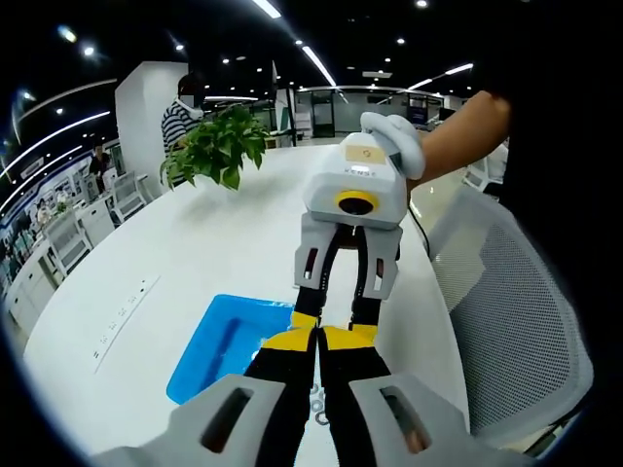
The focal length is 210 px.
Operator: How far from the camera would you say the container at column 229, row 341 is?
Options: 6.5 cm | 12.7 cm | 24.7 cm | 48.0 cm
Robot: 24.7 cm
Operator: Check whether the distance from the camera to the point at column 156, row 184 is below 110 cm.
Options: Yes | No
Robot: No
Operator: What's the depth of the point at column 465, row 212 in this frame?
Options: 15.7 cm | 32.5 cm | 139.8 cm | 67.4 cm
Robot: 32.5 cm
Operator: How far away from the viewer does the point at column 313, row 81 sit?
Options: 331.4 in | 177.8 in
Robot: 177.8 in
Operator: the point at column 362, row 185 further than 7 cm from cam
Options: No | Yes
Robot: Yes
